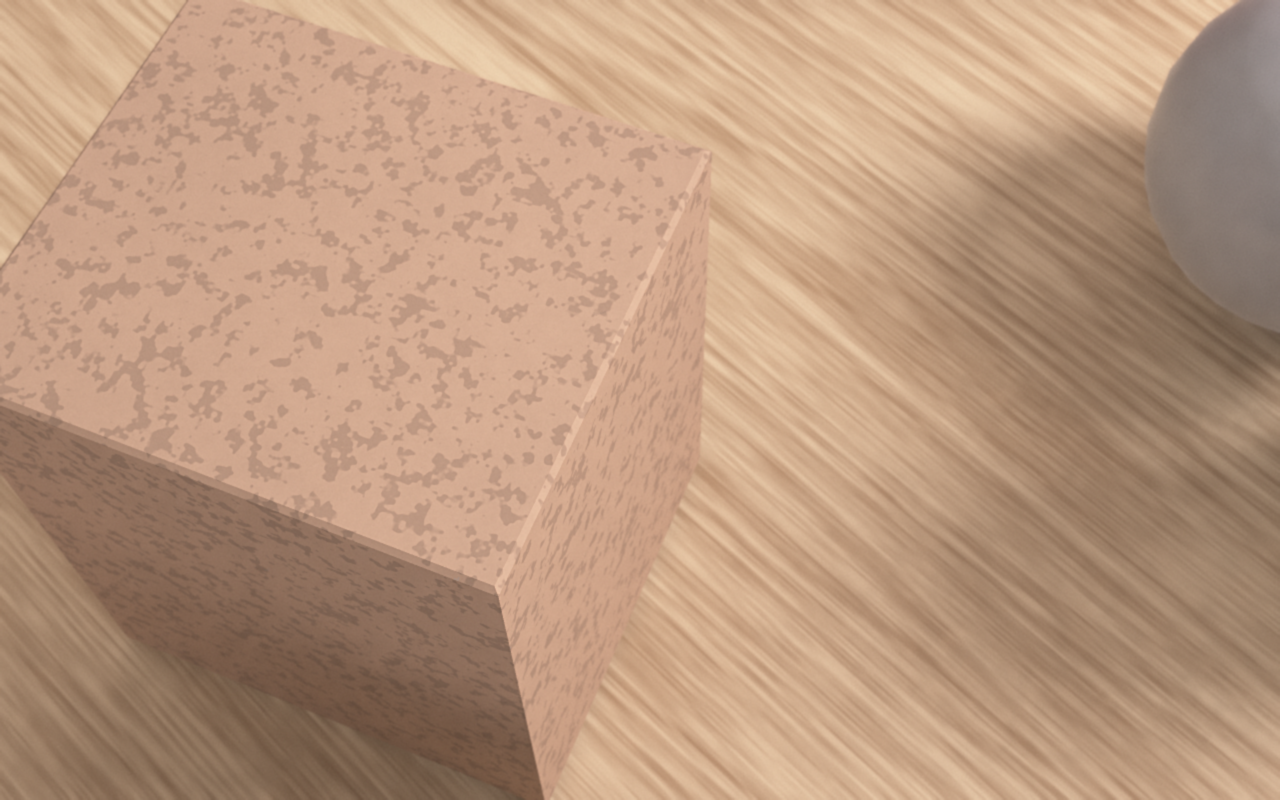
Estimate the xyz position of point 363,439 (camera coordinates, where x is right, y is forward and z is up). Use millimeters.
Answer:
(-35, 215, -5)

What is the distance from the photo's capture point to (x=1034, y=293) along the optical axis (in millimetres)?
337

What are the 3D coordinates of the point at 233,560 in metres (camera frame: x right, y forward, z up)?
(-0.056, 0.237, -0.022)

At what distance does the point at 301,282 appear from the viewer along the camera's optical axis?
226 mm

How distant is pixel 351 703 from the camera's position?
280 millimetres

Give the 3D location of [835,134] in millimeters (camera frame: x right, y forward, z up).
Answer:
(41, 356, 56)

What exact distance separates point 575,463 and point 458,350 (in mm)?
21

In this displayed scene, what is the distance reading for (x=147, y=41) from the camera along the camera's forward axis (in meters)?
0.371

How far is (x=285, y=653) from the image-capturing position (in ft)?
0.884

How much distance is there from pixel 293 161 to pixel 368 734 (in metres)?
0.108

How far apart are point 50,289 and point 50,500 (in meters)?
0.037

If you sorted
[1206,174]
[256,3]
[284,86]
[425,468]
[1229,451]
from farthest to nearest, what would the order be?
1. [256,3]
2. [1229,451]
3. [1206,174]
4. [284,86]
5. [425,468]

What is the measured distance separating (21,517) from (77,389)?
0.359ft

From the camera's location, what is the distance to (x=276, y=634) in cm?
26.2

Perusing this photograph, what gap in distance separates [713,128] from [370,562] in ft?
0.560

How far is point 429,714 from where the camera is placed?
0.266 metres

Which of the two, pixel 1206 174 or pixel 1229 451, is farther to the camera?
pixel 1229 451

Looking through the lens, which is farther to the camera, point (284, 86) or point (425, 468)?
point (284, 86)

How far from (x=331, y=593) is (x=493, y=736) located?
0.044 metres

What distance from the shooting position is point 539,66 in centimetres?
36.6

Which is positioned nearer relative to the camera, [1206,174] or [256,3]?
[1206,174]

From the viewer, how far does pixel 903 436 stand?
12.69 inches

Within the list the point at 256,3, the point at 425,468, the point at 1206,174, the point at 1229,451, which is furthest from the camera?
the point at 256,3
